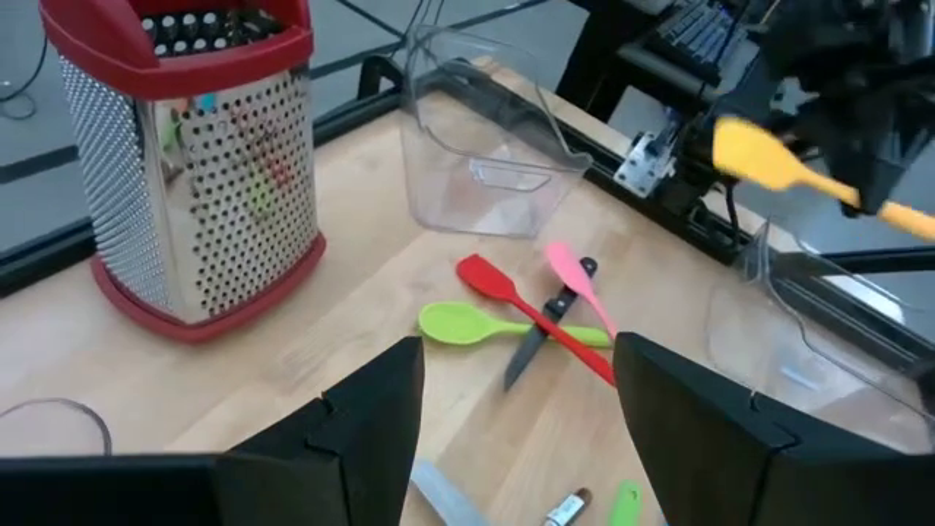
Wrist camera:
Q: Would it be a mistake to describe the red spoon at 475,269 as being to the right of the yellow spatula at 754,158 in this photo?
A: yes
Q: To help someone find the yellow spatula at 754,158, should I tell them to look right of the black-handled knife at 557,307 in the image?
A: yes
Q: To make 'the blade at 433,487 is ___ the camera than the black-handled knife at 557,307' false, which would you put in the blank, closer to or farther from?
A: farther from
